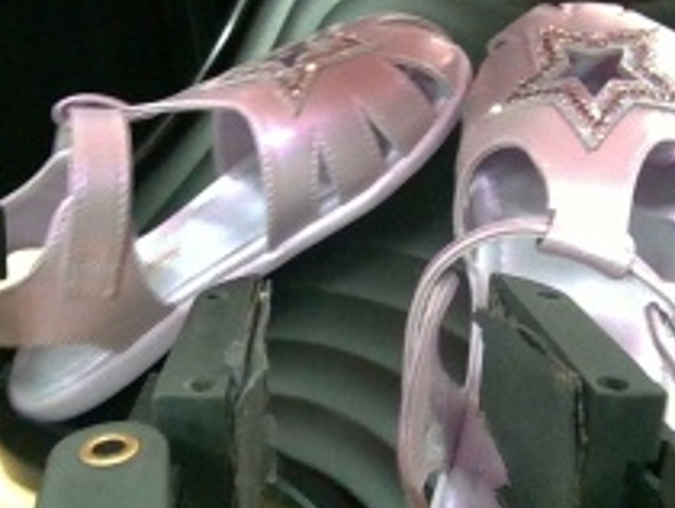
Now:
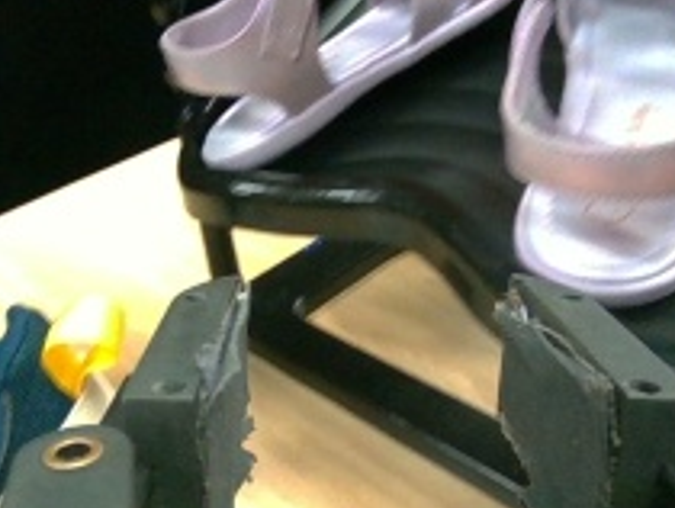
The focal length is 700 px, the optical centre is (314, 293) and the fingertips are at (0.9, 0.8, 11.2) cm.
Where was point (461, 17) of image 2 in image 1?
[331, 216]
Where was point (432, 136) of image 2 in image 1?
[303, 365]
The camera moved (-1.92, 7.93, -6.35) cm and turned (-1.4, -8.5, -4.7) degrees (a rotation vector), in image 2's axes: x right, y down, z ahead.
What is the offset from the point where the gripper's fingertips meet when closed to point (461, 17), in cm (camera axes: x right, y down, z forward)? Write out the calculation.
Match in image 1: (331, 216)
Lens distortion: small
Without the rotation = (331, 216) rotated by (1.4, 8.5, 4.7) degrees = (443, 203)
Shift in y = 203 - 17 = 186 px
Pixels from centre = 203 - 293 = -90 px
Depth = (focal length · move down - pixels from centre · move ahead) / shift = (700 · 7.93 - (-90) · (-6.35)) / 186 = (5551 - 571.5) / 186 = 4979.5 / 186 = 26.8 cm
Right of the camera = (x - centre x) · depth / focal length = (461 - 314) · 26.8 / 700 = 5.6 cm
Down from the camera = (y - centre y) · depth / focal length = (17 - 293) · 26.8 / 700 = -10.6 cm
From the fingertips = (right, down, depth) - fingertips = (5.6, -10.6, 26.8) - (0.9, 0.8, 11.2) = (4.7, -11.4, 15.6) cm
Would the fingertips close on that exact spot? no
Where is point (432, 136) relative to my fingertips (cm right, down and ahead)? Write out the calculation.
Match in image 1: (303, 365)
Lens distortion: small
Without the rotation = (303, 365) rotated by (1.4, 8.5, 4.7) degrees = (402, 351)
Shift in y = 351 - 136 = 215 px
Pixels from centre = 351 - 293 = 58 px
Depth = (focal length · move down - pixels from centre · move ahead) / shift = (700 · 7.93 - 58 · (-6.35)) / 215 = (5551 - (-368.3)) / 215 = 5919.3 / 215 = 27.5 cm
Right of the camera = (x - centre x) · depth / focal length = (432 - 314) · 27.5 / 700 = 4.6 cm
Down from the camera = (y - centre y) · depth / focal length = (136 - 293) · 27.5 / 700 = -6.2 cm
From the fingertips = (right, down, depth) - fingertips = (4.6, -6.2, 27.5) - (0.9, 0.8, 11.2) = (3.7, -7.0, 16.3) cm
Would the fingertips close on that exact spot? no
